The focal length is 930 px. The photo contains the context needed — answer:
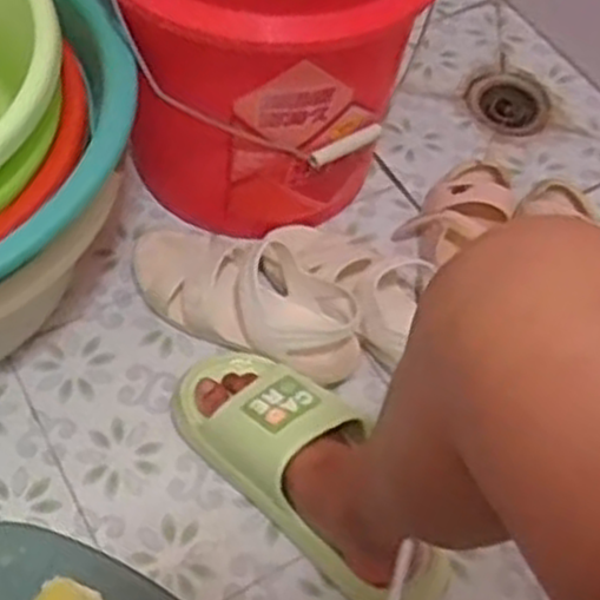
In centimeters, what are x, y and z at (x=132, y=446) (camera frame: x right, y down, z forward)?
(-15.1, 13.1, 83.4)

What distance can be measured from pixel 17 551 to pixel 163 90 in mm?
438

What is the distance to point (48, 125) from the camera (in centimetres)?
74.6

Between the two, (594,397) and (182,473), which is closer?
(594,397)

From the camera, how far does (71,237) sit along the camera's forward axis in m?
0.762

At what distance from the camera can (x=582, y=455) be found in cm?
35.0

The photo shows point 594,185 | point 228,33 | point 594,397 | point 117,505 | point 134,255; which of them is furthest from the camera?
point 594,185

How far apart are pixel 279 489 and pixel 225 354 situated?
0.151 metres

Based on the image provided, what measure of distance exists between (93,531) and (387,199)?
478 mm

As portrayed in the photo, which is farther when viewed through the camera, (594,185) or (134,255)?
(594,185)

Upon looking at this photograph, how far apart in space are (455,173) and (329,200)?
0.526 ft

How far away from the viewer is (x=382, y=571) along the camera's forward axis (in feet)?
2.487

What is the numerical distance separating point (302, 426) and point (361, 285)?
0.159 meters

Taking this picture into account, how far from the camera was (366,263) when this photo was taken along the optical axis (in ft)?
2.994

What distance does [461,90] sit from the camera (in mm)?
1182

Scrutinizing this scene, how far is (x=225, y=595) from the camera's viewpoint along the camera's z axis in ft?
2.554

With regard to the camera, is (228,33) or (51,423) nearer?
(228,33)

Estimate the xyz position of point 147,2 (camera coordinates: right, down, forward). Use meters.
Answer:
(-0.122, -0.237, 0.728)

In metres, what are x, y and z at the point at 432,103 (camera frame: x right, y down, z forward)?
(0.164, -0.246, 1.157)

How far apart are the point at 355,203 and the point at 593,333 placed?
70.1cm

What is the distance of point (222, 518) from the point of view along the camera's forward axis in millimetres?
807

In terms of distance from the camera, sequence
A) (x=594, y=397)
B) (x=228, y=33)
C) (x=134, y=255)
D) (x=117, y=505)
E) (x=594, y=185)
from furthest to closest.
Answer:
(x=594, y=185), (x=134, y=255), (x=117, y=505), (x=228, y=33), (x=594, y=397)

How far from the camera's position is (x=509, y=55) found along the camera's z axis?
1222 mm
